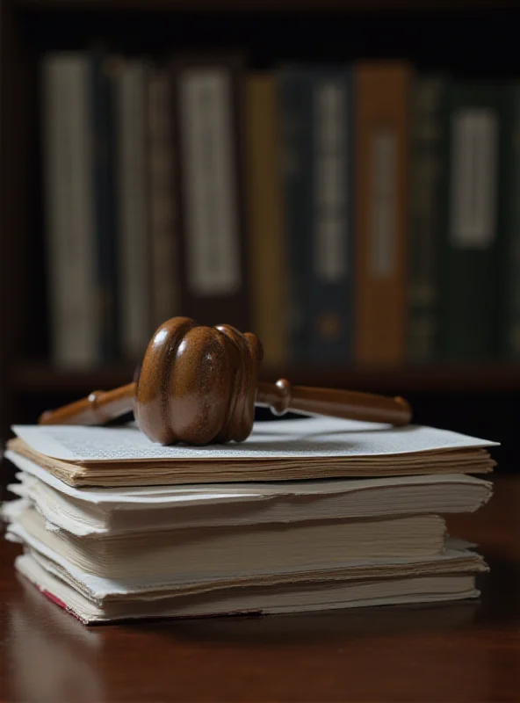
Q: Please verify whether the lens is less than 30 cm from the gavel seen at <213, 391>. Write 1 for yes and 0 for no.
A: 0
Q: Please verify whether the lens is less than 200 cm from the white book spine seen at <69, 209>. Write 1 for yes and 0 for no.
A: 1
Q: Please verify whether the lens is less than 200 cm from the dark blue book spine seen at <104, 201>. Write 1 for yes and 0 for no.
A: 1
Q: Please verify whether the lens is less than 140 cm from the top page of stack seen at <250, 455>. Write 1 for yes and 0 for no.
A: 1
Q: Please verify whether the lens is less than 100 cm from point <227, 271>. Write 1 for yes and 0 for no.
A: 0
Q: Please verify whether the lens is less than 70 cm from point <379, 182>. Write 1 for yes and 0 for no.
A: 0
